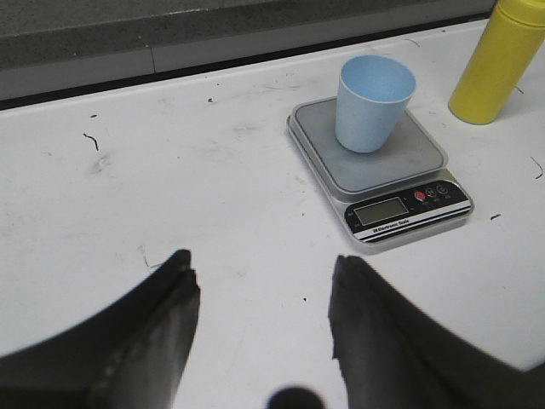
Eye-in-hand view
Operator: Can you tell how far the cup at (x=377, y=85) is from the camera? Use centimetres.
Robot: 44.7 centimetres
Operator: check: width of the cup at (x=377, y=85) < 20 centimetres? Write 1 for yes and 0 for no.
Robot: 1
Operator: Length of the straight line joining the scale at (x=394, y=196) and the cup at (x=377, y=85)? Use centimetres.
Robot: 11.9 centimetres
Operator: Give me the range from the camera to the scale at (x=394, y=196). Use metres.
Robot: 0.446 metres
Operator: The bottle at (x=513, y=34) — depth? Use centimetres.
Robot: 46.3 centimetres
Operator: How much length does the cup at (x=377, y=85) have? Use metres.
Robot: 0.099 metres
